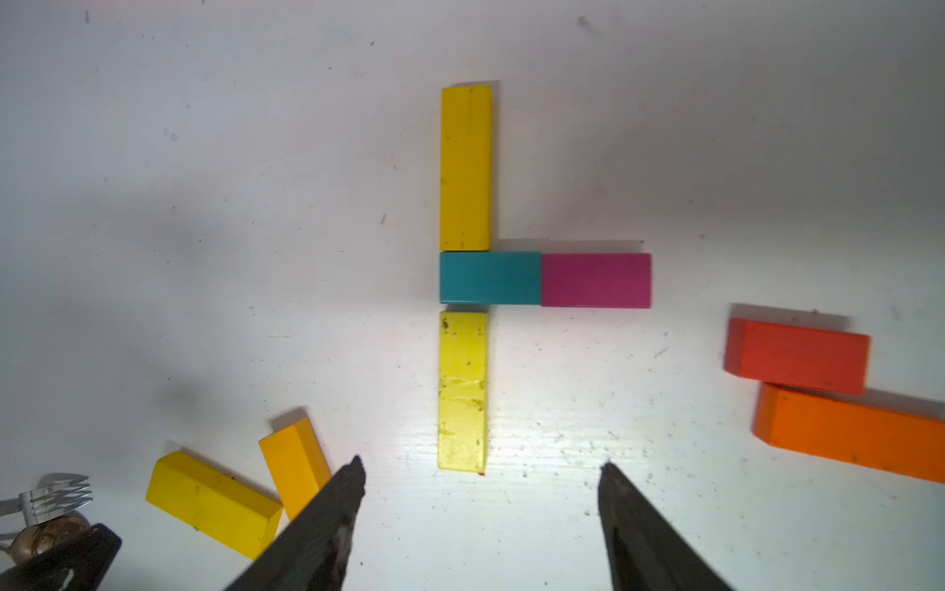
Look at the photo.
the orange block at (849, 434) from gripper fingertips = 0.212 meters
required vertical end effector shift to the magenta block at (596, 280), wrist frame = 0.011 meters up
fingertips nearer the long yellow block at (465, 169) or the paler yellow block at (462, 391) = the paler yellow block
claw alignment to the short teal block at (489, 279) = 0.009 meters right, 0.009 meters up
wrist-cam fingertip alignment to the yellow spare = 0.172 meters left, 0.128 meters down
L/R offset from the jaws to the magenta block at (596, 280) = 0.068 meters right
the short teal block at (489, 279) forward separation from fingertips along the gripper's pointing direction = 0.113 meters
